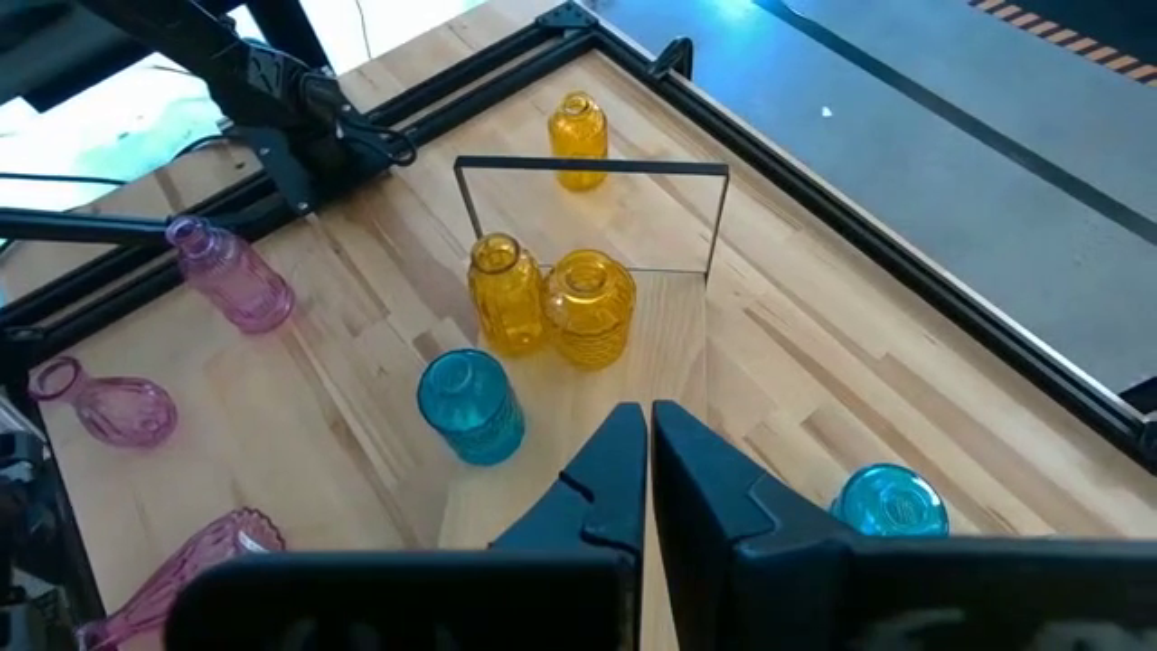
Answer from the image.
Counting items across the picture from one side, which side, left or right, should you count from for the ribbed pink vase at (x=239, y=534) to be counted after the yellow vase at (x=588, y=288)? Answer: Right
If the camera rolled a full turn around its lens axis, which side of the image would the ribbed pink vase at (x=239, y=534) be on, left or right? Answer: Left
